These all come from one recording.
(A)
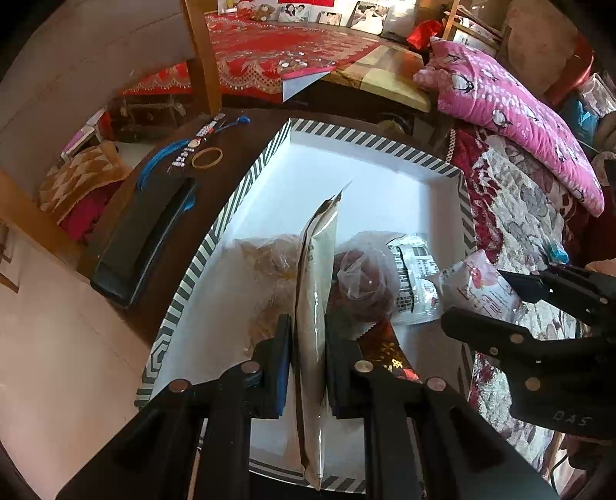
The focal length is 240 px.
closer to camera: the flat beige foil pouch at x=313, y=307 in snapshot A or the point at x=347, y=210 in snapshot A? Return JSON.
{"value": "flat beige foil pouch at x=313, y=307 in snapshot A"}

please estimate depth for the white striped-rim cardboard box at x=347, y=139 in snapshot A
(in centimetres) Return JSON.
{"value_cm": 25.7}

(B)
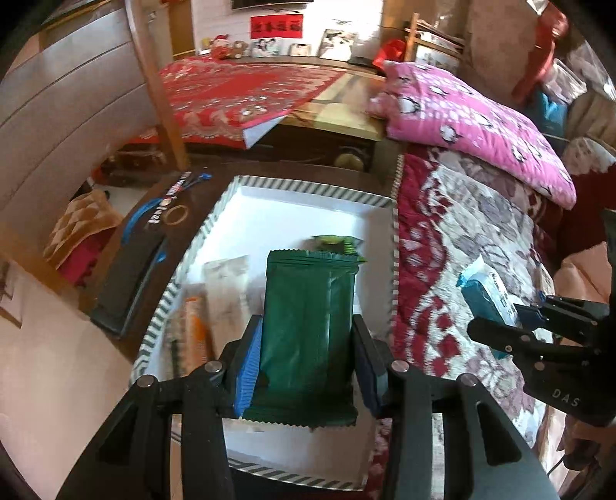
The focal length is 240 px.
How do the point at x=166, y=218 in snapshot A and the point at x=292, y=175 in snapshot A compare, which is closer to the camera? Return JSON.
{"value": "point at x=166, y=218 in snapshot A"}

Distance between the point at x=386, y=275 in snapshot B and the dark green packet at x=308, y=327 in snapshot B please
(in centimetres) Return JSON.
{"value_cm": 16.7}

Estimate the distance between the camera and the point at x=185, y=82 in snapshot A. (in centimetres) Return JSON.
{"value_cm": 50.2}

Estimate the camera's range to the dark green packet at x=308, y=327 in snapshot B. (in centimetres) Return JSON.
{"value_cm": 11.3}

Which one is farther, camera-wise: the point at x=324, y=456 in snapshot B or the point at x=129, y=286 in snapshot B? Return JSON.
{"value": "point at x=129, y=286 in snapshot B"}

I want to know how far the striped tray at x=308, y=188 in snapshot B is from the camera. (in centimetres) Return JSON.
{"value_cm": 31.6}

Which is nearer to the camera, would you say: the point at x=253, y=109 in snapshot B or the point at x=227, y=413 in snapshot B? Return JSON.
{"value": "point at x=227, y=413 in snapshot B"}

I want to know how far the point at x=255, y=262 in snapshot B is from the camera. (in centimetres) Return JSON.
{"value_cm": 27.7}

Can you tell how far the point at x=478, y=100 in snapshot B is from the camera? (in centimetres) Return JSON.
{"value_cm": 38.2}

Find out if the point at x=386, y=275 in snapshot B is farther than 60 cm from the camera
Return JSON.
{"value": false}

